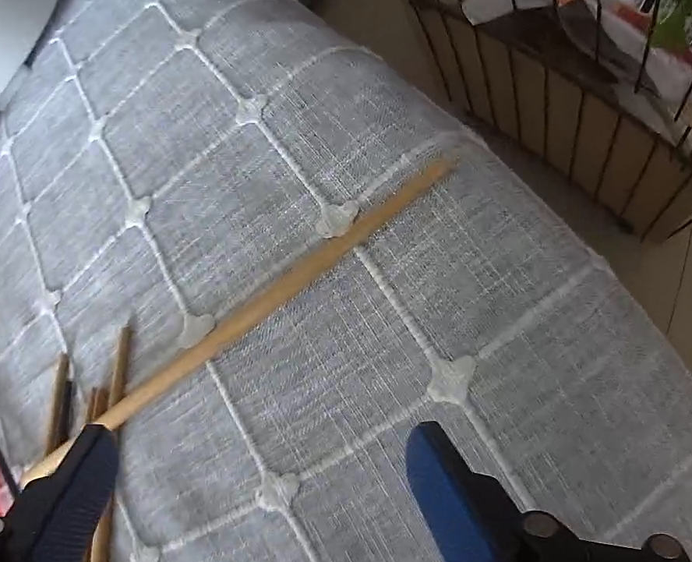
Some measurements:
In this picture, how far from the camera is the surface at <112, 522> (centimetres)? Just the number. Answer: 17.2
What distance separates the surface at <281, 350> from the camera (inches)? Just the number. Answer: 6.6
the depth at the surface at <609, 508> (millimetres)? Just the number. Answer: 117
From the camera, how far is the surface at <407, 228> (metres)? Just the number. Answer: 0.164
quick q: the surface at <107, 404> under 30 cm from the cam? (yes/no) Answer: yes
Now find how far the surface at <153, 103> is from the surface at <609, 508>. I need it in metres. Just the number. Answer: 0.261
